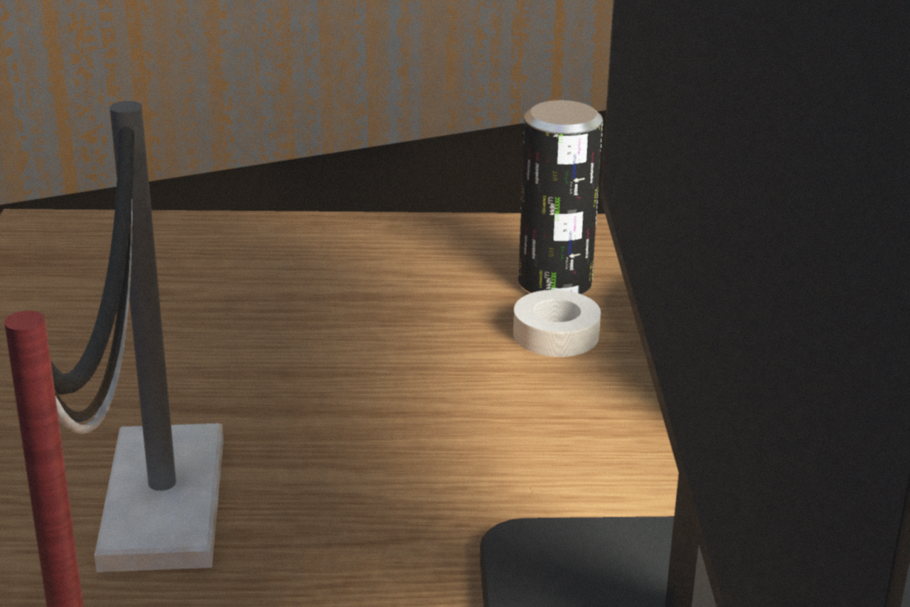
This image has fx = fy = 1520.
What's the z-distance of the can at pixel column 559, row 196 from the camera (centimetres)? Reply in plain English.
Depth: 103.2cm.
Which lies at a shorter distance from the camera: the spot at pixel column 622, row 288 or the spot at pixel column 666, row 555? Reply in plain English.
Pretty sure it's the spot at pixel column 666, row 555.
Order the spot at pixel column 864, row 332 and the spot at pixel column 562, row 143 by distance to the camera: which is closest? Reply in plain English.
The spot at pixel column 864, row 332 is nearer the lens.
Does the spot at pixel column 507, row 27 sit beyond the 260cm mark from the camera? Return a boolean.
True
